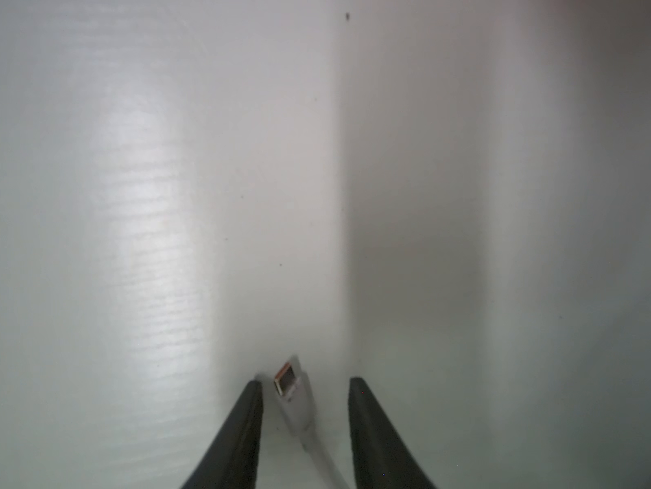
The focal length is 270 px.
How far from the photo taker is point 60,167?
0.071 meters

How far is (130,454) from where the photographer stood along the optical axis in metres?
0.089

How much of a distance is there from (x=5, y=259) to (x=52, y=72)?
52 millimetres

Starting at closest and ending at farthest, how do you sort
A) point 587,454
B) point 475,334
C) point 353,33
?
1. point 353,33
2. point 475,334
3. point 587,454

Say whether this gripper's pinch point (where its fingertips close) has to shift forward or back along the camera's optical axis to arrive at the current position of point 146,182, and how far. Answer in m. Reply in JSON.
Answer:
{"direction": "back", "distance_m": 0.018}

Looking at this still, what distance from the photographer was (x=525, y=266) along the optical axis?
0.111m

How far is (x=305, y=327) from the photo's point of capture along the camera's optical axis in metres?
0.096

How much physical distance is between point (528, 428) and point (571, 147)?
0.350 ft

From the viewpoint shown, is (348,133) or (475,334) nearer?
(348,133)

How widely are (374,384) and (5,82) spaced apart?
0.469 ft

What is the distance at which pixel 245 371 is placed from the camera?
9.4 centimetres

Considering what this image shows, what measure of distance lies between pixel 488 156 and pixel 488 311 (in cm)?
5.4

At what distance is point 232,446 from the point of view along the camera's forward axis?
6.5cm

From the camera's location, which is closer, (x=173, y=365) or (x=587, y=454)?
(x=173, y=365)

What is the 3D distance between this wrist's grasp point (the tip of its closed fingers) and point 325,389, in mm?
9

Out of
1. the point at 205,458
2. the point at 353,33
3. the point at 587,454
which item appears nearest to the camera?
the point at 205,458

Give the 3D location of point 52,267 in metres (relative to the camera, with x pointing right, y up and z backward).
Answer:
(-0.081, -0.006, -0.075)

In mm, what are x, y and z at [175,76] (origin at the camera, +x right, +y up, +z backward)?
(-43, 45, -75)

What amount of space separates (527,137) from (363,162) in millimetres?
61

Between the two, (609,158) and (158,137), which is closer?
(158,137)

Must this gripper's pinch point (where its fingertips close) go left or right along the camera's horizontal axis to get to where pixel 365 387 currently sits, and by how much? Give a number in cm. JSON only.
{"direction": "right", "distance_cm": 2.0}

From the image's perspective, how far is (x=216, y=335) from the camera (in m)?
0.089

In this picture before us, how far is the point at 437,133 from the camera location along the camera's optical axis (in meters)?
0.095

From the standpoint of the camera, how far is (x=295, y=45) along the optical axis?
0.265ft

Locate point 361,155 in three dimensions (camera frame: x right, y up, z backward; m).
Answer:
(0.012, 0.027, -0.091)

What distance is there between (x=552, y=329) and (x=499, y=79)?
0.304ft

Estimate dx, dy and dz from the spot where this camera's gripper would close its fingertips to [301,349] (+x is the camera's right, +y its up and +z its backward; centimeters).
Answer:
(-0.1, 1.5, -0.1)
